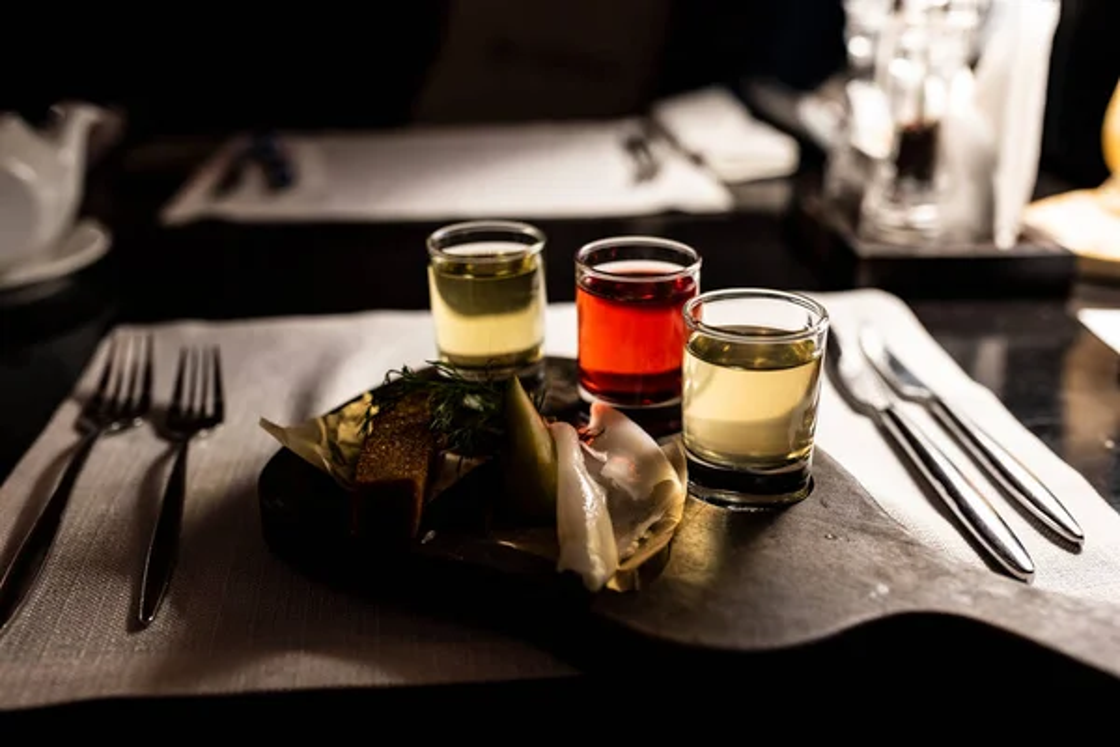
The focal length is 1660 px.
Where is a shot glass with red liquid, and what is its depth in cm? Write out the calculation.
Location: (633, 318)
Opposite edges: (626, 406), (641, 236)
Apparent size = sqrt((641 - 626)^2 + (406 - 236)^2) = 171 px
True size: about 6.4 cm
Distance from the camera = focal length * true size / apparent size = 1660 * 6.4 / 171 = 62.1 cm
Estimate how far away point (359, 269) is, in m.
0.870
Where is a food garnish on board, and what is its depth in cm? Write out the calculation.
Location: (527, 454)
Opposite edges: (262, 421), (680, 510)
Apparent size = sqrt((680 - 262)^2 + (510 - 421)^2) = 427 px
True size: about 14.1 cm
Distance from the camera = focal length * true size / apparent size = 1660 * 14.1 / 427 = 54.8 cm
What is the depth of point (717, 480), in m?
0.563
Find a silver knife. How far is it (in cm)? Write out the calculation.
Location: (928, 460)
Opposite edges: (829, 331), (1031, 577)
Apparent size = sqrt((1031 - 829)^2 + (577 - 331)^2) = 318 px
True size: about 11.5 cm
Distance from the camera = focal length * true size / apparent size = 1660 * 11.5 / 318 = 60.0 cm
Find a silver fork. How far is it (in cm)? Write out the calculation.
Location: (180, 430)
Opposite edges: (146, 624), (206, 348)
Apparent size = sqrt((206 - 146)^2 + (624 - 348)^2) = 282 px
True size: about 11.4 cm
Distance from the camera = focal length * true size / apparent size = 1660 * 11.4 / 282 = 67.1 cm
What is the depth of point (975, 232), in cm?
81.1
